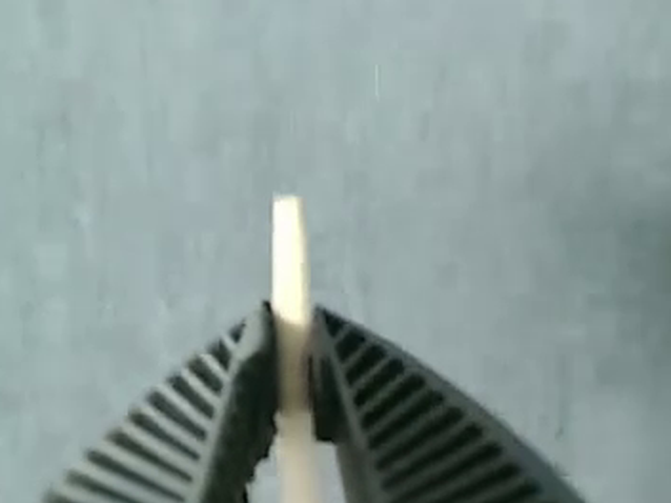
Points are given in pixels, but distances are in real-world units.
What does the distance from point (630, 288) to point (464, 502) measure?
19.4 centimetres

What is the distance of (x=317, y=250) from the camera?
0.30 metres

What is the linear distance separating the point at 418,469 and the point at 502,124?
0.719 feet

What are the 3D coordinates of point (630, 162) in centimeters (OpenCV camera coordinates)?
(9.7, -2.9, 28.0)

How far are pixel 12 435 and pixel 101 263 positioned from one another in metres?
0.07

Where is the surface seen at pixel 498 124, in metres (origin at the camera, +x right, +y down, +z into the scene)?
(0.057, -0.045, 0.299)

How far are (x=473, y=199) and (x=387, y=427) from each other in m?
0.20

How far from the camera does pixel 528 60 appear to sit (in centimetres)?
30.9

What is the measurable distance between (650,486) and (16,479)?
0.21m

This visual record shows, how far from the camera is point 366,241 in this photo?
29.6 centimetres

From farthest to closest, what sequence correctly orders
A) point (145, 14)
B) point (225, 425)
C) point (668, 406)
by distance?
point (145, 14)
point (668, 406)
point (225, 425)

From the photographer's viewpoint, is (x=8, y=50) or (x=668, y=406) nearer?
(x=668, y=406)

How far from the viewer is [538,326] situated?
0.27 meters

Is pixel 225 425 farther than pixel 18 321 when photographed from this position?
No

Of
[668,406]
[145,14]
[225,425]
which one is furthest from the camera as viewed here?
[145,14]

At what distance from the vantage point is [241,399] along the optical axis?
0.361 ft

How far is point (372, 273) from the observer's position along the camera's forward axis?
29.3cm

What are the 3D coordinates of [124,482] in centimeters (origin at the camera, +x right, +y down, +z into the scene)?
(-2.2, 2.4, 9.4)

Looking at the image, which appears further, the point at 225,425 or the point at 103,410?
the point at 103,410

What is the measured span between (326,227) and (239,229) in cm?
3.4

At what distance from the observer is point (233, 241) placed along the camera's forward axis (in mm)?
315

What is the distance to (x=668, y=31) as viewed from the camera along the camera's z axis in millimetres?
301

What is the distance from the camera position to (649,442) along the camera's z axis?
25.5 centimetres
